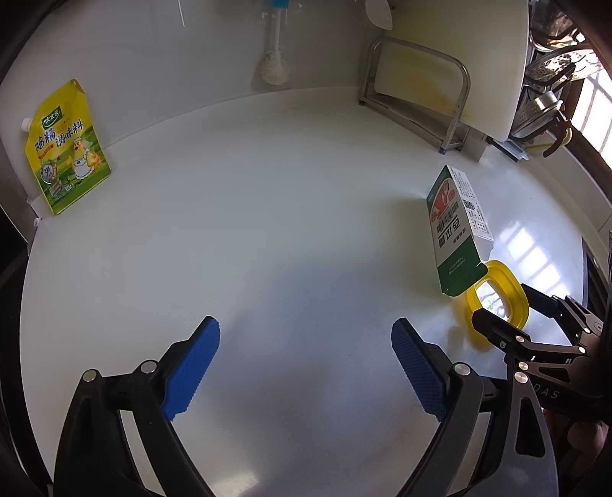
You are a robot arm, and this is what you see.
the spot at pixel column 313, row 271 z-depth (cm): 17
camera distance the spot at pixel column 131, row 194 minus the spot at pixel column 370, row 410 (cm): 10
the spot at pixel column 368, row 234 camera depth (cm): 20
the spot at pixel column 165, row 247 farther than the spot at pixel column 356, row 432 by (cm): 7
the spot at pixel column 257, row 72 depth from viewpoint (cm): 28
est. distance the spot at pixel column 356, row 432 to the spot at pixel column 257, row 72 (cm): 45
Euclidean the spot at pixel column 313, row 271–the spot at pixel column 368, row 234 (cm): 6
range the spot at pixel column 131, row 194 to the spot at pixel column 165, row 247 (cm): 12
